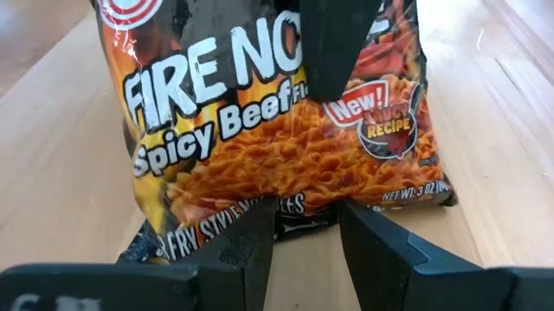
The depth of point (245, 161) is 0.092 metres.
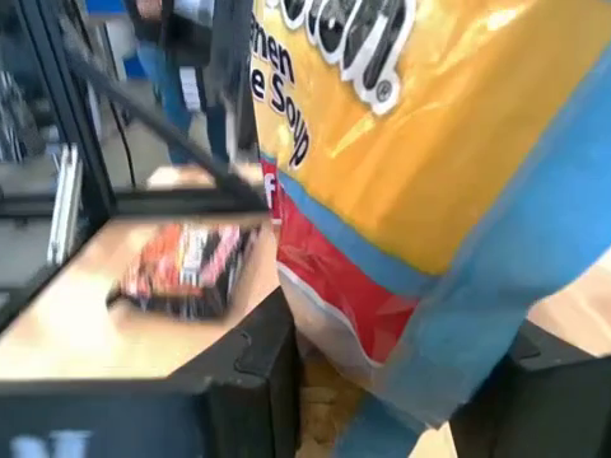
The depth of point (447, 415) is 0.069 metres.
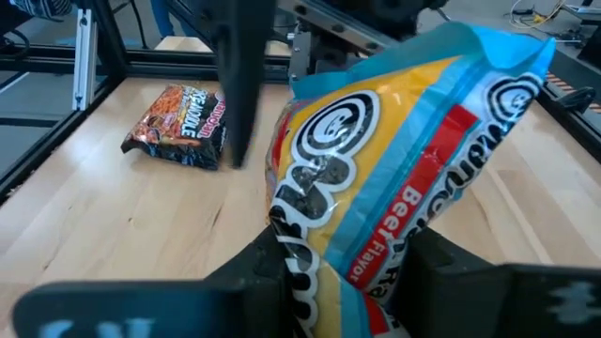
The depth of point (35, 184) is 0.337 metres.
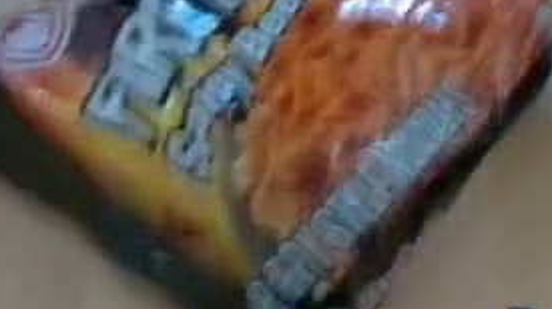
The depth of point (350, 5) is 0.149 metres.
